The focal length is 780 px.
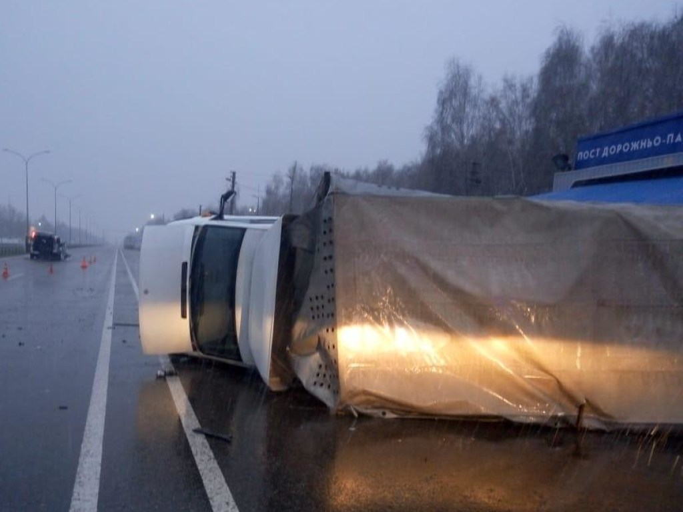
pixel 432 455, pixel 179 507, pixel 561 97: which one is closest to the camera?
pixel 179 507

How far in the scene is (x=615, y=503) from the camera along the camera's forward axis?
17.3 ft

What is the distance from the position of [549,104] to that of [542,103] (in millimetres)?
443

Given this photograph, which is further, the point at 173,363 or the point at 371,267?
the point at 173,363

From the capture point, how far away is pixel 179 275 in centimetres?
970

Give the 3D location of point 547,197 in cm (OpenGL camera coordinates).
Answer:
(407, 115, -1528)

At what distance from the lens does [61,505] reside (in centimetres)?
501

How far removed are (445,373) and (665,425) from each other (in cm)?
201

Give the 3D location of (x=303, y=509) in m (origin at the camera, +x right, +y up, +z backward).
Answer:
(-0.25, -1.65, -5.03)

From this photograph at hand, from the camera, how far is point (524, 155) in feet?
124

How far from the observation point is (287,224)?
8.04 m

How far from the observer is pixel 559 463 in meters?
6.15

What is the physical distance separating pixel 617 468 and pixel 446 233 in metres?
2.52

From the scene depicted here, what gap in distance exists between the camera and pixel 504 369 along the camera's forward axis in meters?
7.04

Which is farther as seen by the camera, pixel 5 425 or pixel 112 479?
pixel 5 425

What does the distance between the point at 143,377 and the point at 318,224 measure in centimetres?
327

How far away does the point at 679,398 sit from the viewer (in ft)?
22.8

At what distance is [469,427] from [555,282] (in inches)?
60.9

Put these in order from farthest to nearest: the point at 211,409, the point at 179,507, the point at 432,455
1. the point at 211,409
2. the point at 432,455
3. the point at 179,507

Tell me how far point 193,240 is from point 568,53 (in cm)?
3224

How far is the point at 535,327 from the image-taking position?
278 inches

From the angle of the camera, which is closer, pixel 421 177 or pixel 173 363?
pixel 173 363

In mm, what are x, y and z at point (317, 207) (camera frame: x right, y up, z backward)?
(-236, 488, -7723)
